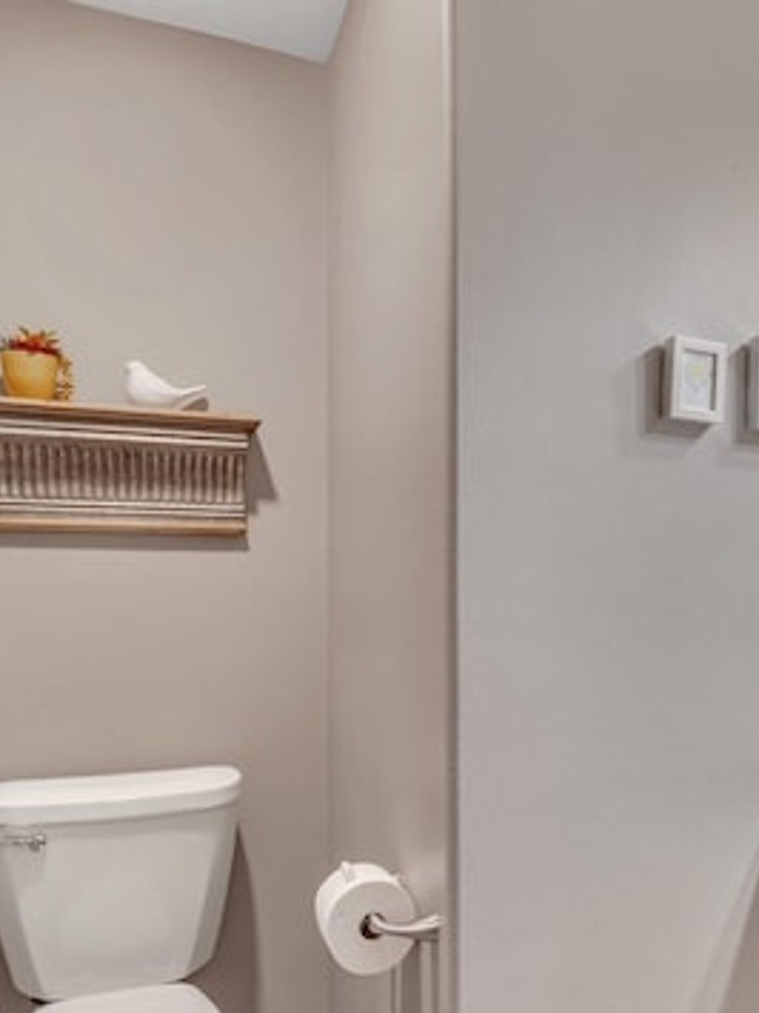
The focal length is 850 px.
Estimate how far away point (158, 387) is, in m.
1.840
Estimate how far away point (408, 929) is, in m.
1.293
